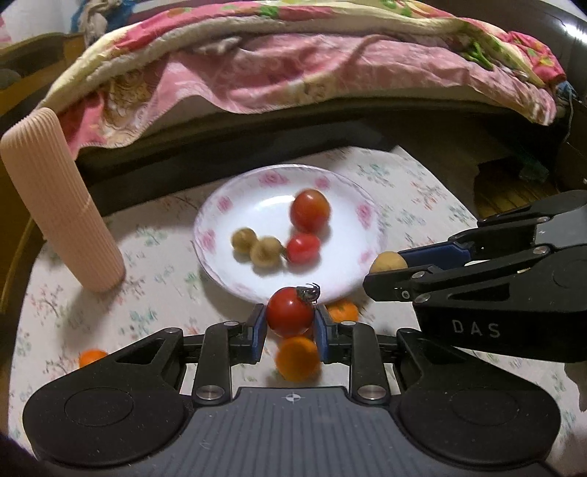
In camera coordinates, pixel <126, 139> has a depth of 24.6 centimetres.
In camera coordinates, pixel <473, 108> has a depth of 45.2 centimetres.
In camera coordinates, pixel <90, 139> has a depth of 21.2 centimetres.
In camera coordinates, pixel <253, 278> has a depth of 24.4 centimetres.
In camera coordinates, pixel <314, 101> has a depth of 30.2 centimetres.
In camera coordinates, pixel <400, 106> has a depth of 38.9 centimetres.
